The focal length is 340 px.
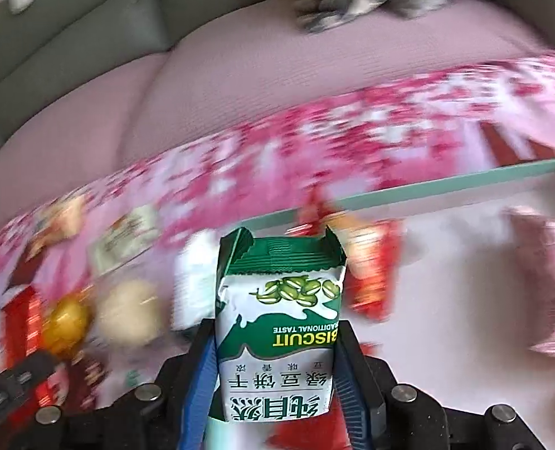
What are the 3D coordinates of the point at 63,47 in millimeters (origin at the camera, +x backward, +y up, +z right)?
(-817, 569, -666)

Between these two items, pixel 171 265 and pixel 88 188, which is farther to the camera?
pixel 88 188

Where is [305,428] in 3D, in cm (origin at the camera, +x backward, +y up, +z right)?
(-16.3, -11.1, 1.6)

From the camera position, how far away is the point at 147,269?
1.014 feet

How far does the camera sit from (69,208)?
1.195ft

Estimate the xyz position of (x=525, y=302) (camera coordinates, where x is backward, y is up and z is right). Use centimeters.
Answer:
(-18.1, -5.0, 16.7)

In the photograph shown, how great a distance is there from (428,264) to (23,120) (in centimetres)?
128.2

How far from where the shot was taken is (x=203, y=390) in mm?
85

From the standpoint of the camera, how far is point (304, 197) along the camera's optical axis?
0.301 metres

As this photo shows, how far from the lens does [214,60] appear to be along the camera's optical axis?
549 millimetres

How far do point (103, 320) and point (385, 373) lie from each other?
22.3cm

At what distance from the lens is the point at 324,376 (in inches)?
4.37

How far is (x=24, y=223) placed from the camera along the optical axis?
45.8 centimetres

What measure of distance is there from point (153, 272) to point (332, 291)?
24.0 cm

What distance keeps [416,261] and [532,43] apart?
1.483ft

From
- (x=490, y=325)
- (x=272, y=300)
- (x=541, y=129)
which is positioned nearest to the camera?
(x=272, y=300)

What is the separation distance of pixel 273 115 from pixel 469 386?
0.349 meters

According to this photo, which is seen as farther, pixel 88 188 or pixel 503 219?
pixel 88 188

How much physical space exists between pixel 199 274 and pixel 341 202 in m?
0.115

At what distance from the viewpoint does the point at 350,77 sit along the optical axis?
0.402m

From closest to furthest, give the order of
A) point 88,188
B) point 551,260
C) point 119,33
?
point 551,260, point 88,188, point 119,33

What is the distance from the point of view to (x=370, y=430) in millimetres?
65
